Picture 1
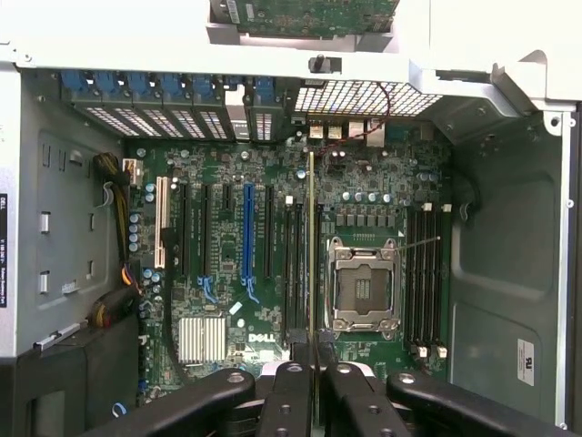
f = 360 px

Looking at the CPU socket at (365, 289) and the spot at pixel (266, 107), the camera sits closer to the spot at pixel (266, 107).
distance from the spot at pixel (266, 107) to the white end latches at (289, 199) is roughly 108 mm
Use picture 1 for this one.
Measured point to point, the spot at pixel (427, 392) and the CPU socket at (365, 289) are 267 mm apart.
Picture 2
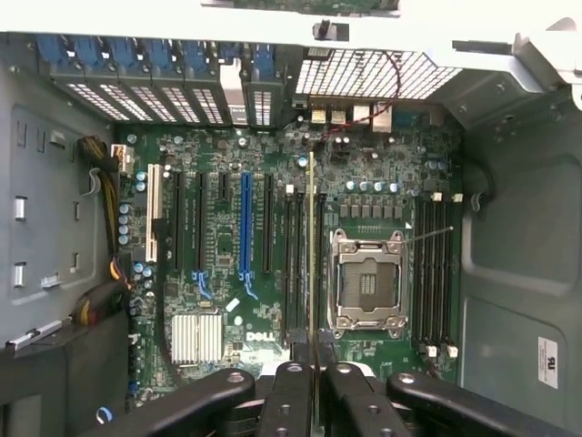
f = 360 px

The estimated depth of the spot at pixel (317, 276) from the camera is 333 mm.
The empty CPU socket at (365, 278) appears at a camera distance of 335 mm.
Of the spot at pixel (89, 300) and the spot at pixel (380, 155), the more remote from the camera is the spot at pixel (380, 155).
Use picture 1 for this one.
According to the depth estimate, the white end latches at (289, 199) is 336 mm from the camera.
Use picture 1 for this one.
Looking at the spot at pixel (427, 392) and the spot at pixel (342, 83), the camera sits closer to the spot at pixel (427, 392).
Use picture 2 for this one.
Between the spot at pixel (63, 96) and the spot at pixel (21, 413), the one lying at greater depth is the spot at pixel (63, 96).
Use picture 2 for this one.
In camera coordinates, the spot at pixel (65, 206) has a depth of 251 mm.
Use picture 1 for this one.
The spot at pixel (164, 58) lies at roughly 199 mm from the camera.
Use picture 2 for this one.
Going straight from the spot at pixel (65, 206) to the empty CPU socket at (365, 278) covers 252 mm.
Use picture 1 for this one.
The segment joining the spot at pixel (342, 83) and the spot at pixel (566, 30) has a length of 329 mm.
